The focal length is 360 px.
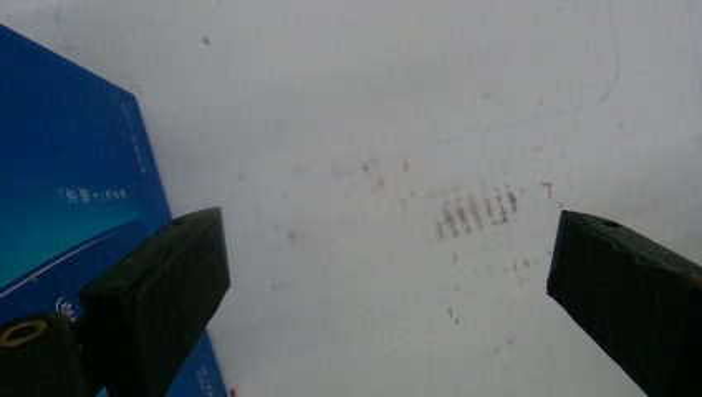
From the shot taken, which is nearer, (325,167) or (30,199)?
(30,199)

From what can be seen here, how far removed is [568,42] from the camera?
0.293 metres

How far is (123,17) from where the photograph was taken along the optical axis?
25.4 cm

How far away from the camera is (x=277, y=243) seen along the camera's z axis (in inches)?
10.84

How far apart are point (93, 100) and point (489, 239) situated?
0.287m

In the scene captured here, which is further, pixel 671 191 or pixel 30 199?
pixel 671 191

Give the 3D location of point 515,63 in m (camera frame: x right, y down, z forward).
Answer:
(0.133, -0.109, 0.289)

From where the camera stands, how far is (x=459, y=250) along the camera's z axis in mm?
293

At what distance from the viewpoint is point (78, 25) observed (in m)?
0.251

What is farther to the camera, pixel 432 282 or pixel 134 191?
pixel 432 282

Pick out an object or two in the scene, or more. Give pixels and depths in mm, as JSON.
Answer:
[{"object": "smudges", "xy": [476, 212], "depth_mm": 293}]

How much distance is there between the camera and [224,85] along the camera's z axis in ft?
0.866

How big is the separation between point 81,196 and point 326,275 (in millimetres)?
169

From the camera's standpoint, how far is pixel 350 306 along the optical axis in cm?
28.5

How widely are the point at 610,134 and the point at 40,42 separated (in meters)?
0.443

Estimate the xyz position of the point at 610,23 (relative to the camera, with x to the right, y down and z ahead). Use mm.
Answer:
(215, -146, 296)

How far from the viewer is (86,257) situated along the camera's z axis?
0.155m

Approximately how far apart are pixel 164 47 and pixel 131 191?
0.115 metres
